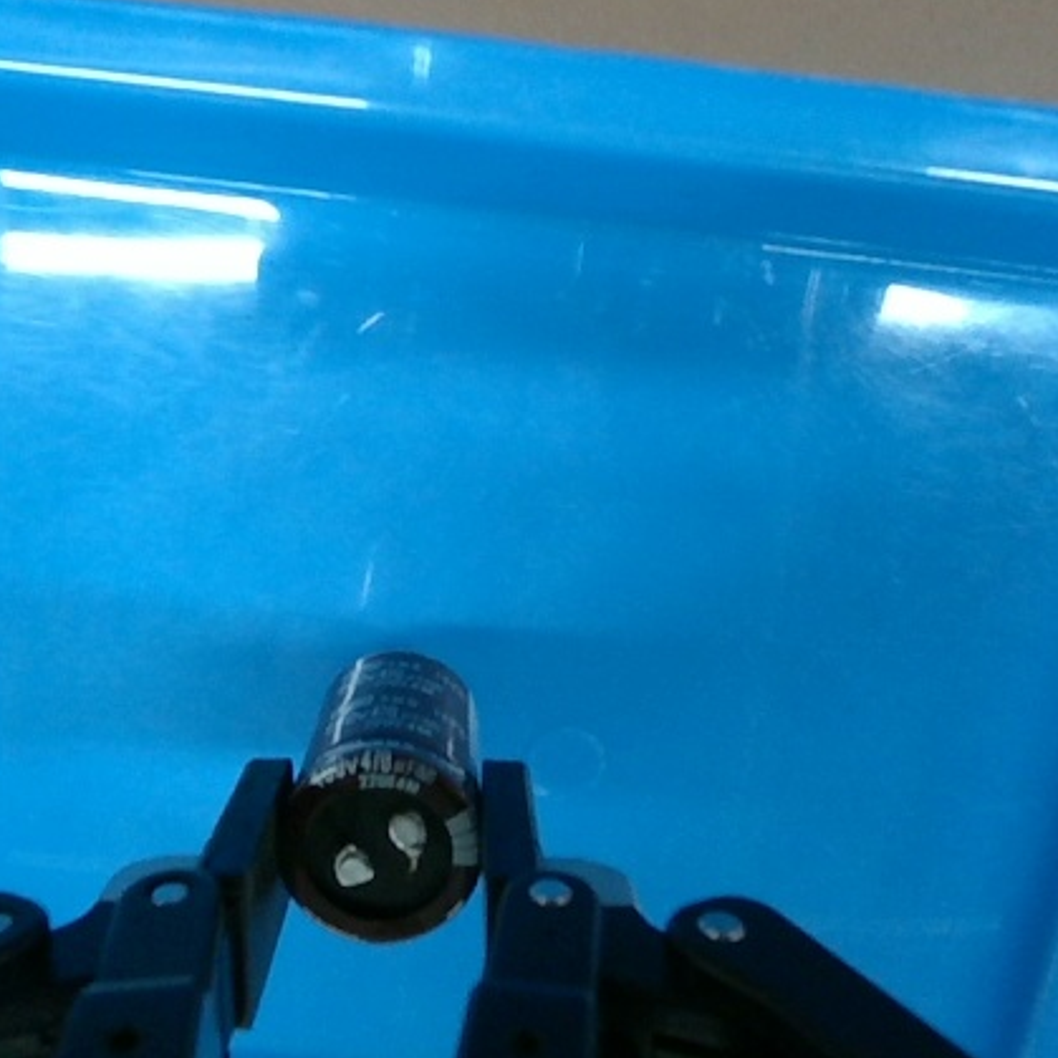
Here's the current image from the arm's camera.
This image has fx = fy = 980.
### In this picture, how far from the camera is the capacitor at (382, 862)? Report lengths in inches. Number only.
5.5

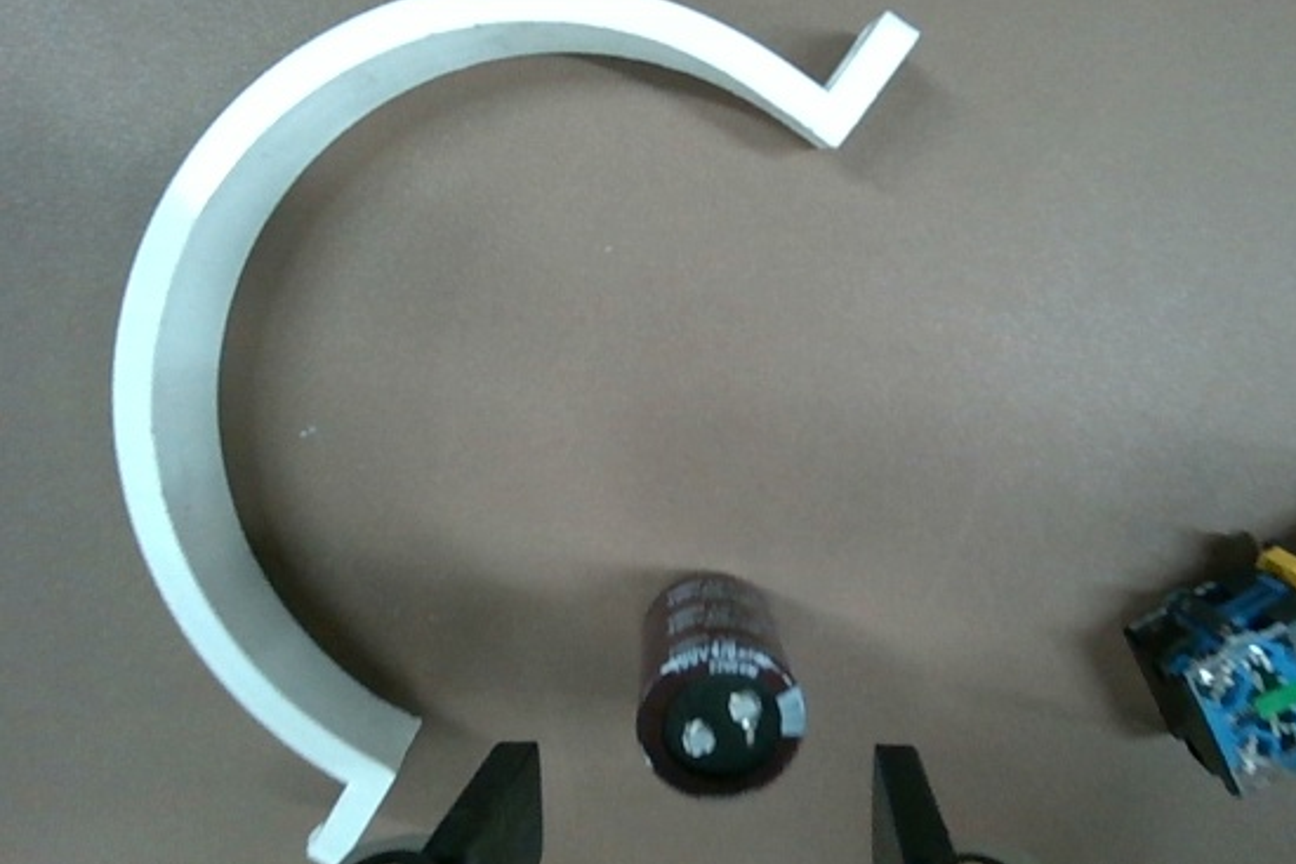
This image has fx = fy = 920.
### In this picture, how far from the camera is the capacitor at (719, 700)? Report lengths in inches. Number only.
6.1

